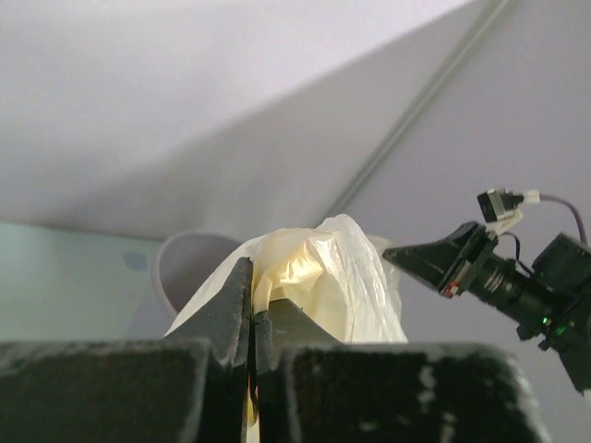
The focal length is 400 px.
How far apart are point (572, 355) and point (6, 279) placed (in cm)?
85.2

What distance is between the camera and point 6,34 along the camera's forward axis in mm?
553

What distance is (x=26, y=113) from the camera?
2.094 feet

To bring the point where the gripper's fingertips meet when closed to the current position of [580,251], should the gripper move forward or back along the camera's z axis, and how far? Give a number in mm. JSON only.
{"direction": "forward", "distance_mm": 323}

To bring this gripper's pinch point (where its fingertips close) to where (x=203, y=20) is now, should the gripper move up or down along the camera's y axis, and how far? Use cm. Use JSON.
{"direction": "up", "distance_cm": 36.9}

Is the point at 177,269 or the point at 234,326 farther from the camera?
the point at 177,269

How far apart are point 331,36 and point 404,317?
26.75 inches

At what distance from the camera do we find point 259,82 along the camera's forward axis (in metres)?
0.818

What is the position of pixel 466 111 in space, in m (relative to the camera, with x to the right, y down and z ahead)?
(0.410, -0.266, 0.993)

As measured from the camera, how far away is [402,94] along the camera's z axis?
3.409 feet

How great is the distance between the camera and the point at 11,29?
0.551 meters

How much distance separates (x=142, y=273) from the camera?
2.836 ft

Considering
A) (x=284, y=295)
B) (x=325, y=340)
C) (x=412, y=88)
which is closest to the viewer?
(x=325, y=340)

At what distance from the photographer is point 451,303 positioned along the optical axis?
0.941 metres

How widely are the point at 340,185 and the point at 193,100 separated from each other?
0.541 metres

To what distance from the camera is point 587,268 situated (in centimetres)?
47.1

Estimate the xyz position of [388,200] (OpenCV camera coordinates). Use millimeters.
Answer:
(251, -57, 1111)

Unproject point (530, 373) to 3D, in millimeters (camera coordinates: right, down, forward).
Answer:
(454, 295, 807)

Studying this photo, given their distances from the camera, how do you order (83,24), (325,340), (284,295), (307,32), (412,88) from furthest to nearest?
1. (412,88)
2. (307,32)
3. (83,24)
4. (284,295)
5. (325,340)

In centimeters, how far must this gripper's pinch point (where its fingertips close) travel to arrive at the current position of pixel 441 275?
42.4

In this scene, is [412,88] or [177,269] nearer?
[177,269]

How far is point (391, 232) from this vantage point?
108.5 cm

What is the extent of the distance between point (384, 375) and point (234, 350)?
1.72 inches

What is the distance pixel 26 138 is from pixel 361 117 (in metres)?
0.752

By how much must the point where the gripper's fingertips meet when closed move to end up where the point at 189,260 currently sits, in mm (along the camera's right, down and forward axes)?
(-165, 49, 512)

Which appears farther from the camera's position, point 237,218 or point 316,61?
point 237,218

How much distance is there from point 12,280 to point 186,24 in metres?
0.551
